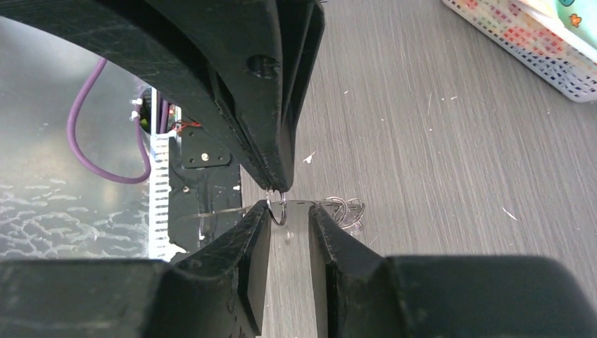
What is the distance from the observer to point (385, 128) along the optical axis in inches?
17.83

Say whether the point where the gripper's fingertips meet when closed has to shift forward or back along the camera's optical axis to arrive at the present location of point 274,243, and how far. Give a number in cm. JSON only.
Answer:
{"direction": "forward", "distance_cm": 26.4}

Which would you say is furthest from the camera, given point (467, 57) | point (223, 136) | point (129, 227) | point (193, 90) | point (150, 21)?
point (467, 57)

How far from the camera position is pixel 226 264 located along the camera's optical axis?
2.93 inches

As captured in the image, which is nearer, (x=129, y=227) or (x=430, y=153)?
(x=129, y=227)

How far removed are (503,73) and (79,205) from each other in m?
0.662

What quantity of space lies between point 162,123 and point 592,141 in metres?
0.642

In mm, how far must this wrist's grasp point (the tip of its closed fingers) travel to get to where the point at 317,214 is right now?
28

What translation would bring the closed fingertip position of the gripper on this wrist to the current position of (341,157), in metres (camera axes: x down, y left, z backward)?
(-0.040, -0.070, -0.293)

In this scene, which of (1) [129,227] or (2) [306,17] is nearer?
(2) [306,17]

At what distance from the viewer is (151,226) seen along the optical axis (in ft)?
1.359

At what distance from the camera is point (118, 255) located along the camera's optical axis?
405mm

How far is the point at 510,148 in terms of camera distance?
1.466ft

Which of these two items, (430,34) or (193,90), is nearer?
(193,90)

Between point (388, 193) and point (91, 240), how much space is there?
1.357 feet

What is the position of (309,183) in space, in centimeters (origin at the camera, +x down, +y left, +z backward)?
(1.5, -2.1, -43.3)

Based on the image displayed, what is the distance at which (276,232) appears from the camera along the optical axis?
0.417 metres

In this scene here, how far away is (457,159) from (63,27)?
47.6 cm

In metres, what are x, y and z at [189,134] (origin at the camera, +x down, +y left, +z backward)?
(-0.055, 0.153, -0.440)

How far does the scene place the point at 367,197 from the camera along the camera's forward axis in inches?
16.87

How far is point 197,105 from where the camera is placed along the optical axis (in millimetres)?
96

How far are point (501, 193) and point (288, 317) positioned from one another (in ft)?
1.128

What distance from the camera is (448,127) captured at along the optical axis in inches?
17.87

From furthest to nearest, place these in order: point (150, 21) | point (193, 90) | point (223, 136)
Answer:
point (223, 136)
point (193, 90)
point (150, 21)

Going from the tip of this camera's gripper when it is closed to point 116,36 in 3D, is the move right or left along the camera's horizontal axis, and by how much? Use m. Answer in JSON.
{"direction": "left", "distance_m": 0.036}

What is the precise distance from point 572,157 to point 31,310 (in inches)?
23.69

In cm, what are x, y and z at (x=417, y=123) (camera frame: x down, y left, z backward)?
(-7.4, -18.3, -45.5)
